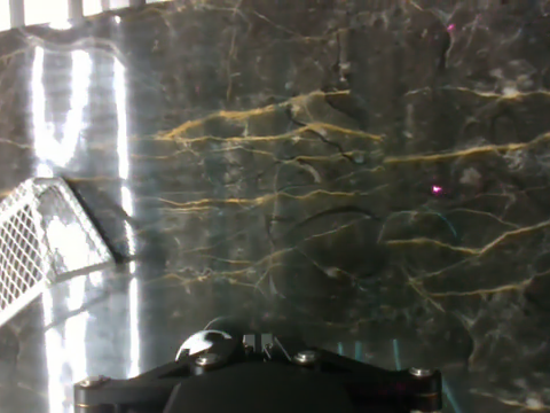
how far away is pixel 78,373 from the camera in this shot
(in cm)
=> 30.3 centimetres
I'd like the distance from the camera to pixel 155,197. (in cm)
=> 28.9 centimetres
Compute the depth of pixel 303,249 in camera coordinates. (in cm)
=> 27.1 centimetres
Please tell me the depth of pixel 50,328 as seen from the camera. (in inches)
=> 12.1 inches
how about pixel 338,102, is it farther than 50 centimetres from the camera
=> No
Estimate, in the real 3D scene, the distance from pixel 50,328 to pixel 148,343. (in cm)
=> 6.3 centimetres
